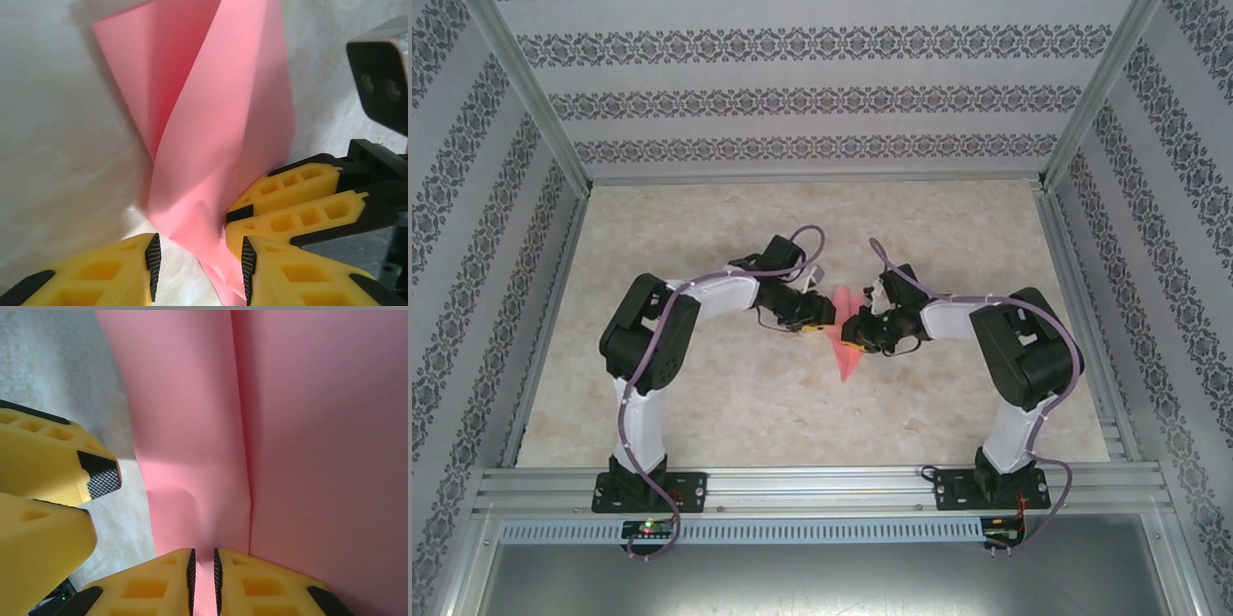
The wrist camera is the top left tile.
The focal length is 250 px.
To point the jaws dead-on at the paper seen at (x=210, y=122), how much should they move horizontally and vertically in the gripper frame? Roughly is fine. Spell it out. zero centimetres right, then four centimetres up
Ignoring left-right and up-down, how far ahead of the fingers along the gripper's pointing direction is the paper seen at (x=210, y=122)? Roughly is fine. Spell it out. four centimetres
